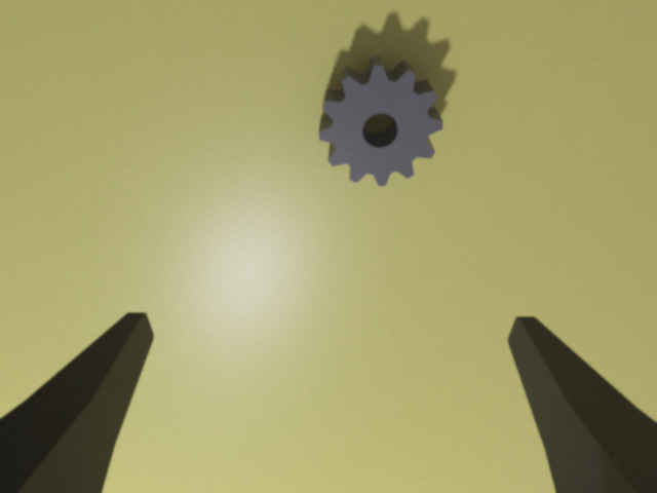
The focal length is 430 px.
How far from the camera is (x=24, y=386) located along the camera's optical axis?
1.005 feet

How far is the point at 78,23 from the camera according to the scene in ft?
0.553

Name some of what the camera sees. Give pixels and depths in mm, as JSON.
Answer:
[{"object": "gear", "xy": [371, 101], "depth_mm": 166}]

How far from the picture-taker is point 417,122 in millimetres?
171

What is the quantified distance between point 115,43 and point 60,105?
41mm

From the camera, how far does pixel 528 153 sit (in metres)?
0.195

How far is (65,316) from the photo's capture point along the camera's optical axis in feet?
0.866

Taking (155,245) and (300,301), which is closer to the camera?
(155,245)

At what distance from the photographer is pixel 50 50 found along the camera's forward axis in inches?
6.88

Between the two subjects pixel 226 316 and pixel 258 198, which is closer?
pixel 258 198

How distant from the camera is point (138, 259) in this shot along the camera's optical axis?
236 millimetres

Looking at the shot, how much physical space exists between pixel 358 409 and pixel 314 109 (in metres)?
0.220

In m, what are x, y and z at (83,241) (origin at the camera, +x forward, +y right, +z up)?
(0.230, -0.132, 0.002)

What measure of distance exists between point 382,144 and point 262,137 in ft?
0.180

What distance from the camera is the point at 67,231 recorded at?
227 millimetres

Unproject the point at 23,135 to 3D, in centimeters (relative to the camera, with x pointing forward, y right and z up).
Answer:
(19.6, -14.0, 5.1)

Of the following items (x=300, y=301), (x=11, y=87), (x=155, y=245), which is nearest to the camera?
(x=11, y=87)

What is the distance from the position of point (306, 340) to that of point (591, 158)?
183 mm
